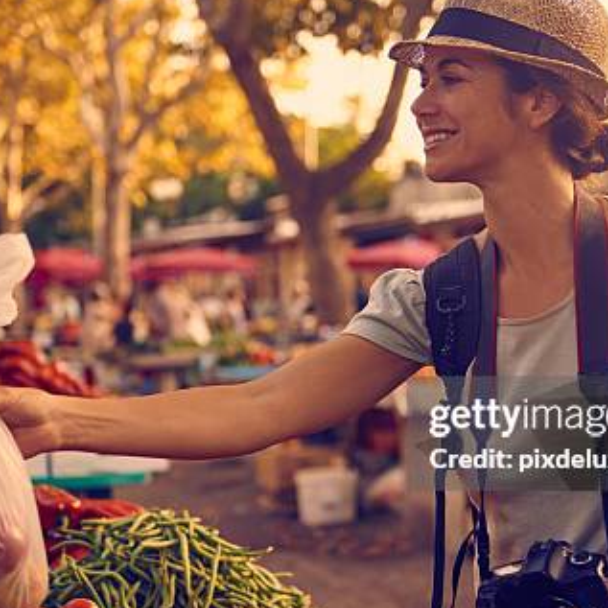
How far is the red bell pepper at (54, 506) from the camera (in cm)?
484.4
